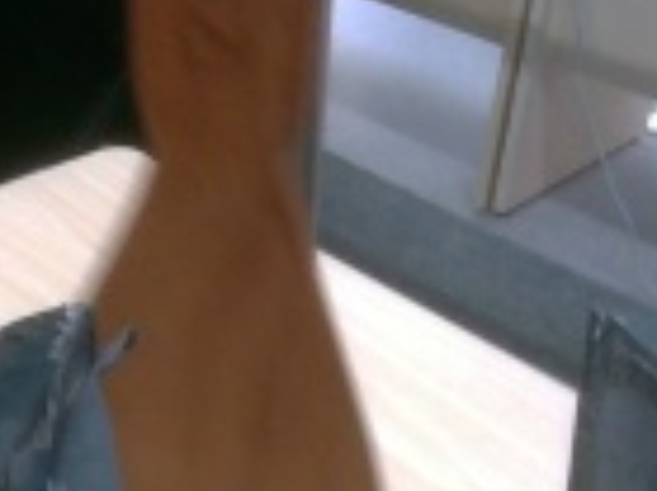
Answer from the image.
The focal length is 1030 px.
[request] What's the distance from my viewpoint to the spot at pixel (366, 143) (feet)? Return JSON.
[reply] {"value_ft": 7.9}
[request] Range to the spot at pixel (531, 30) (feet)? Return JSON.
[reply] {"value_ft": 6.5}
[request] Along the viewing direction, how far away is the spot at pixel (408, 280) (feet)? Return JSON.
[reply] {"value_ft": 6.5}
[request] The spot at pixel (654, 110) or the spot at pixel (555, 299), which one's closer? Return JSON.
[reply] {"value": "spot at pixel (555, 299)"}
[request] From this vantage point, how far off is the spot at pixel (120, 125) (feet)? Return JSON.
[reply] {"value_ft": 5.4}
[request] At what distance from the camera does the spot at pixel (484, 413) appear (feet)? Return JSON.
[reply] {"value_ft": 1.9}
